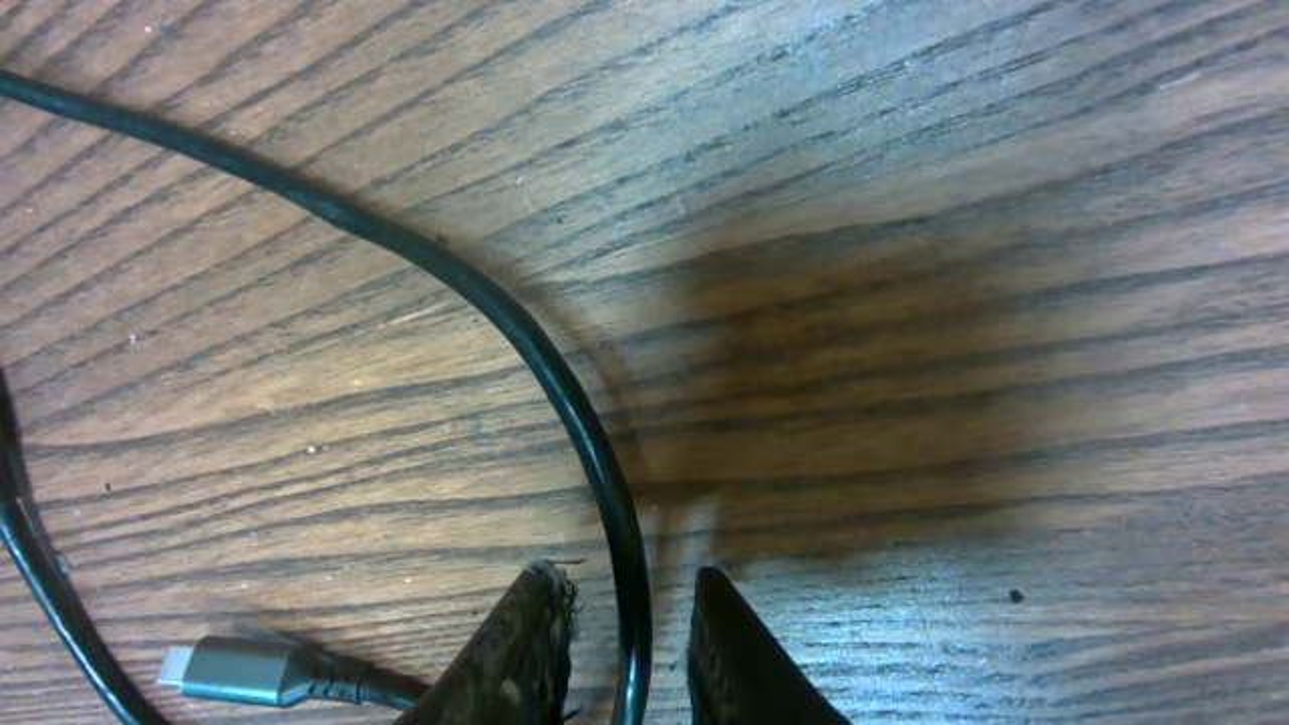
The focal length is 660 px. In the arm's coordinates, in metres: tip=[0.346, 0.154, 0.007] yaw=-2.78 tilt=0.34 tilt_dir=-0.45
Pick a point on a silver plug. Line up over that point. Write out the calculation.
Silver plug: pixel (242, 671)
Where the gripper would land: (651, 569)
Gap right in the picture: about -0.085 m
Gap up in the picture: about -0.036 m
Picture right, in the arm's axes = (cos(yaw), sin(yaw)) = (cos(-2.78), sin(-2.78)) = (-0.935, -0.354)
Picture up, in the arm's axes = (-sin(yaw), cos(yaw)) = (0.354, -0.935)
Move = gap right * picture right + gap up * picture up = -0.085 * (-0.935, -0.354) + (-0.036) * (0.354, -0.935) = (0.067, 0.064) m
Target = tip + move = (0.346, 0.154) + (0.067, 0.064) = (0.413, 0.218) m
Distance to move = sqrt(0.067^2 + 0.064^2) = 0.093 m
Already lined up (within 0.02 m)? 0.093 >= 0.02, so no
